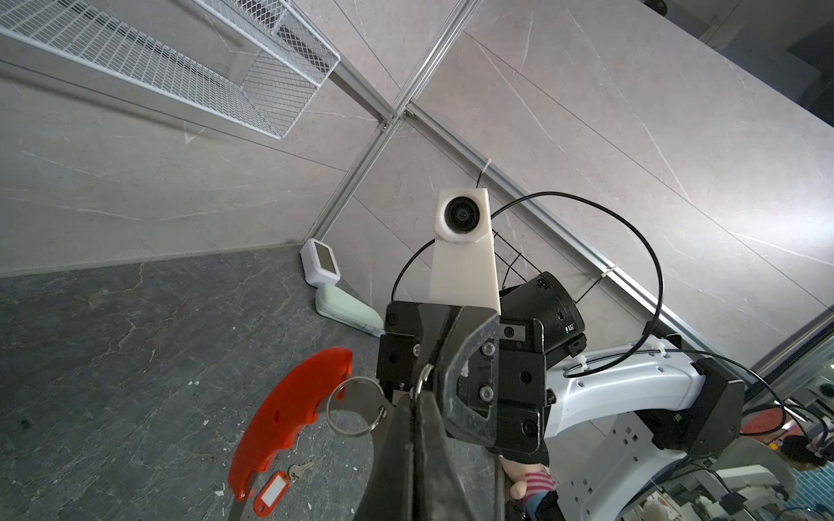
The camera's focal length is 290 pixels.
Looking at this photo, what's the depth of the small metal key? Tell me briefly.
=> Depth: 0.378 meters.
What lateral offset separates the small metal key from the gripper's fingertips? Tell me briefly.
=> 0.152 meters left or so.
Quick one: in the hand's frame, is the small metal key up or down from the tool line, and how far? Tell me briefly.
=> Move 0.323 meters down.
